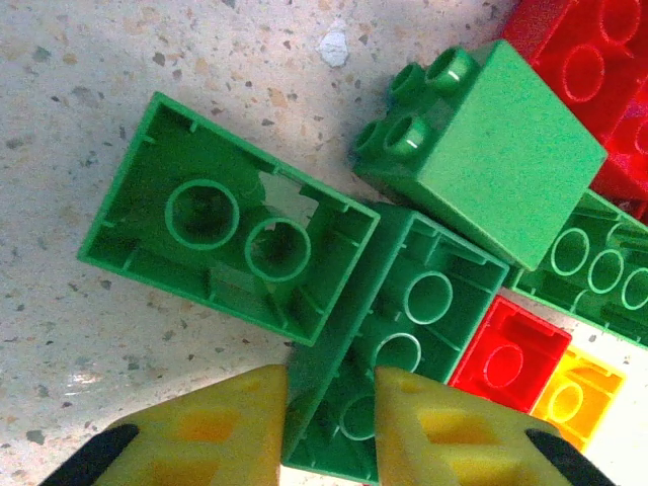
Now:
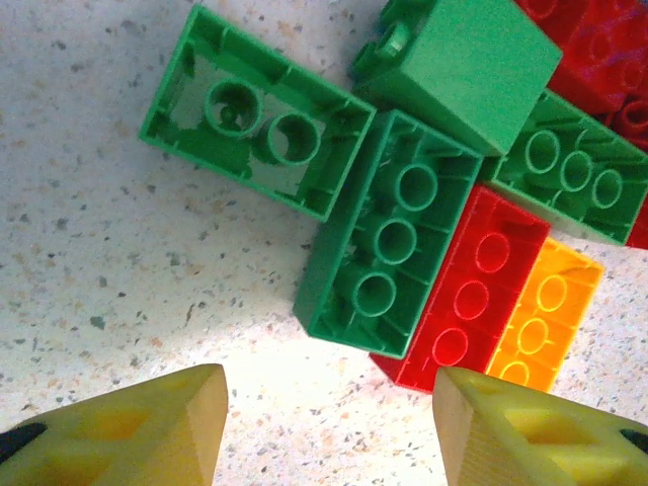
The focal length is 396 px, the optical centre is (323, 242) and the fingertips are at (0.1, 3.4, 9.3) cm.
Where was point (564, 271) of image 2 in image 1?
[582, 379]
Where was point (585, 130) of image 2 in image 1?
[619, 223]
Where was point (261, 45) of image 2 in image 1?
[241, 141]
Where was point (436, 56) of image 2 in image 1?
[460, 162]
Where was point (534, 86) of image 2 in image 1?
[571, 193]
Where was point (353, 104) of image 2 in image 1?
[354, 209]
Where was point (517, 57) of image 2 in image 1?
[555, 160]
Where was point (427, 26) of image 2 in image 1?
[450, 128]
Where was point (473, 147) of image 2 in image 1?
[498, 257]
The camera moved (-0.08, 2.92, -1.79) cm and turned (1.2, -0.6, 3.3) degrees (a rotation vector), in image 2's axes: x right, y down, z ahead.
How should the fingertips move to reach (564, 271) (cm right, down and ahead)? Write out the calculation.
In image 1: (582, 379)
Lens distortion: small
Without the rotation = (582, 379) rotated by (-1.2, 0.6, -3.3) degrees = (598, 374)
Shift in y = 374 - 271 = 103 px
Pixels from centre = 374 - 242 = 132 px
Depth = (focal length × move down - pixels from centre × move ahead) / shift = (396 × 2.92 - 132 × (-1.79)) / 103 = (1156.32 - (-236.28)) / 103 = 1392.6 / 103 = 13.5 cm
Right of the camera = (x - centre x) × depth / focal length = (564 - 323) × 13.5 / 396 = 8.2 cm
Down from the camera = (y - centre y) × depth / focal length = (271 - 242) × 13.5 / 396 = 1.0 cm
From the fingertips = (right, down, depth) - fingertips = (8.2, 1.0, 13.5) - (0.1, 3.4, 9.3) = (8.1, -2.4, 4.2) cm
Between the fingers? no
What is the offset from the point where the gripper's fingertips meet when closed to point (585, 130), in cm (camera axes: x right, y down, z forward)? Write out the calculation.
In image 1: (619, 223)
Lens distortion: small
Without the rotation = (619, 223) rotated by (-1.2, 0.6, -3.3) degrees = (624, 214)
Shift in y = 214 - 130 = 84 px
Pixels from centre = 214 - 242 = -28 px
Depth = (focal length × move down - pixels from centre × move ahead) / shift = (396 × 2.92 - (-28) × (-1.79)) / 84 = (1156.32 - 50.12) / 84 = 1106.2 / 84 = 13.2 cm
Right of the camera ≈ 8.9 cm
Down from the camera ≈ -3.8 cm
From the fingertips = (right, down, depth) - fingertips = (8.9, -3.8, 13.2) - (0.1, 3.4, 9.3) = (8.8, -7.2, 3.9) cm
Between the fingers? no
